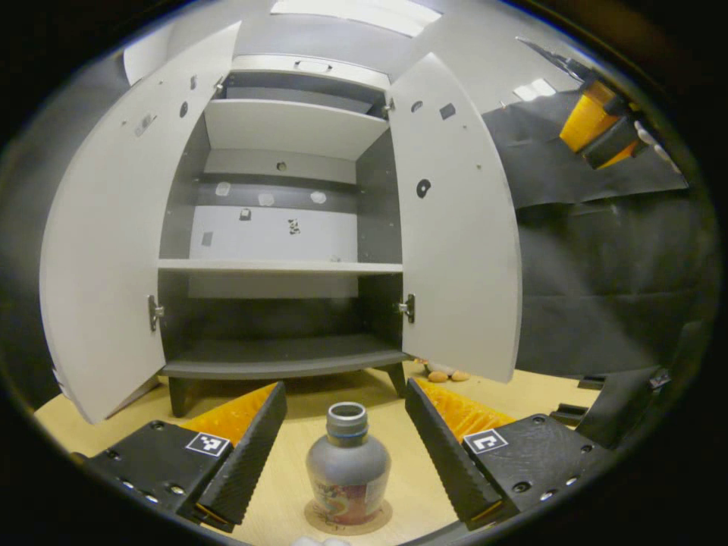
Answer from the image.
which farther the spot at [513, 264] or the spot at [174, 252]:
the spot at [174, 252]
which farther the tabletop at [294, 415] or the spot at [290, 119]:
the spot at [290, 119]
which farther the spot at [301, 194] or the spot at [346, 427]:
the spot at [301, 194]
